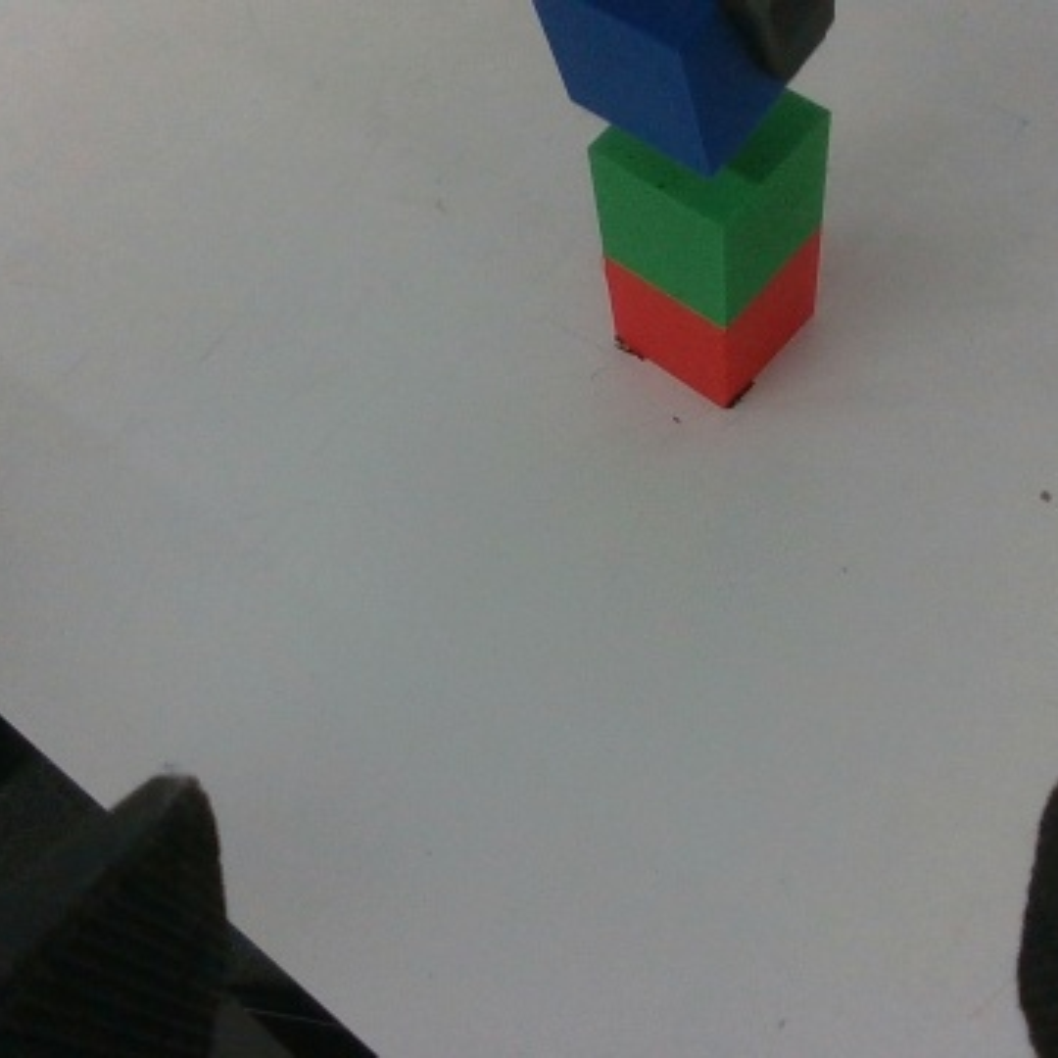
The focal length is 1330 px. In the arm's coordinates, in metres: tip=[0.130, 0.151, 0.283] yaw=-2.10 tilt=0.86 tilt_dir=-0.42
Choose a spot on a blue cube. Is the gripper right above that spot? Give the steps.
Blue cube: at (656, 63)
Where the gripper would land: below the picture
Gap right in the picture ≈ 0.003 m
Gap up in the picture ≈ 0.220 m
Picture right, in the arm's axes = (cos(yaw), sin(yaw)) = (cos(-2.10), sin(-2.10)) = (-0.505, -0.863)
Picture up, in the arm's axes = (-sin(yaw), cos(yaw)) = (0.863, -0.505)
Move = gap right × picture right + gap up × picture up = 0.003 × (-0.505, -0.863) + 0.220 × (0.863, -0.505) = (0.188, -0.114) m
Goal = tip + move = (0.130, 0.151) + (0.188, -0.114) = (0.318, 0.037) m
Length of the move = √(0.188² + (-0.114)²) = 0.220 m
Lined up (within 0.02 m)? 0.220 ≥ 0.02, so no
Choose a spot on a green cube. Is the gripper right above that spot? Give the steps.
Green cube: at (703, 233)
Where the gripper would land: below the picture
Gap right in the picture ≈ 0.013 m
Gap up in the picture ≈ 0.225 m
Picture right, in the arm's axes = (cos(yaw), sin(yaw)) = (cos(-2.10), sin(-2.10)) = (-0.505, -0.863)
Picture up, in the arm's axes = (-sin(yaw), cos(yaw)) = (0.863, -0.505)
Move = gap right × picture right + gap up × picture up = 0.013 × (-0.505, -0.863) + 0.225 × (0.863, -0.505) = (0.188, -0.125) m
Goal = tip + move = (0.130, 0.151) + (0.188, -0.125) = (0.318, 0.026) m
Length of the move = √(0.188² + (-0.125)²) = 0.226 m
Lined up (within 0.02 m)? 0.226 ≥ 0.02, so no
